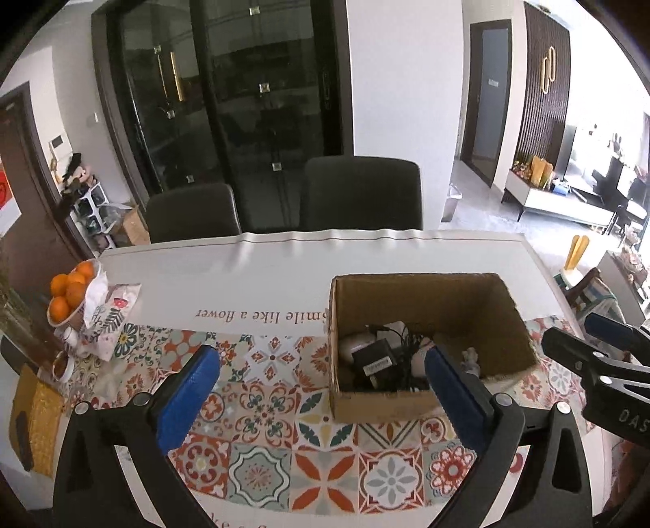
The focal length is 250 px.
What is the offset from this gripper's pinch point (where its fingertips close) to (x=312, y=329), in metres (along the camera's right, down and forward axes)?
(-0.018, 0.058, 0.302)

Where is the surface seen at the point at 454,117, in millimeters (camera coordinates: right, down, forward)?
(725, -870, 1029)

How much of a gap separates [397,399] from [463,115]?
3788 mm

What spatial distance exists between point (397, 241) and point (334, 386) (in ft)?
1.462

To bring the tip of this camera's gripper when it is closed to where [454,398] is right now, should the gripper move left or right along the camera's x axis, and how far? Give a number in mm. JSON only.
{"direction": "right", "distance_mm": 52}

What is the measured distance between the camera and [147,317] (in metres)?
0.465

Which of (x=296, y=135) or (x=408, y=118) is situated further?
(x=296, y=135)

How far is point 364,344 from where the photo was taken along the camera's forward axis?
355mm

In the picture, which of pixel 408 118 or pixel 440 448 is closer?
pixel 440 448

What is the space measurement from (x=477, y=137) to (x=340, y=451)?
3.885 meters

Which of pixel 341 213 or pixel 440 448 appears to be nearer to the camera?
pixel 440 448

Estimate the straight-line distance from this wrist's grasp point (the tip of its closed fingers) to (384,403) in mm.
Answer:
134

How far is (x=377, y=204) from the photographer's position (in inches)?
28.86

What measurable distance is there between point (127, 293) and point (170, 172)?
1.432 meters

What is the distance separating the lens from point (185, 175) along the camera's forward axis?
1489 millimetres

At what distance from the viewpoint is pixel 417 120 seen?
3.531 feet

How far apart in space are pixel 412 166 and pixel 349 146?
0.664 meters

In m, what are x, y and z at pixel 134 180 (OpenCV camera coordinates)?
(-1.364, -0.691, 1.333)

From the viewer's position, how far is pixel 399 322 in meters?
0.357

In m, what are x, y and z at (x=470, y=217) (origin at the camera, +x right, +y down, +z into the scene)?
(1.328, -0.523, 1.917)

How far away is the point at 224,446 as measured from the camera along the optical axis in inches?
11.38

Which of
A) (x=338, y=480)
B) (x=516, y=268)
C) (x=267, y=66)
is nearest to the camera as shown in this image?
(x=338, y=480)

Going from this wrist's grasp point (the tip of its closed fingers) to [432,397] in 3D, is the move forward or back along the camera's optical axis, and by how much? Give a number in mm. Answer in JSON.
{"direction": "forward", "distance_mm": 74}

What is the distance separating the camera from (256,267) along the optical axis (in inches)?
21.74

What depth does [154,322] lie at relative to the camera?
1.499 feet

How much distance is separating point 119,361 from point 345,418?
0.483 meters

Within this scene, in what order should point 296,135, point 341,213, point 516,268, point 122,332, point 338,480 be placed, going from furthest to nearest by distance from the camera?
point 296,135 → point 341,213 → point 516,268 → point 122,332 → point 338,480
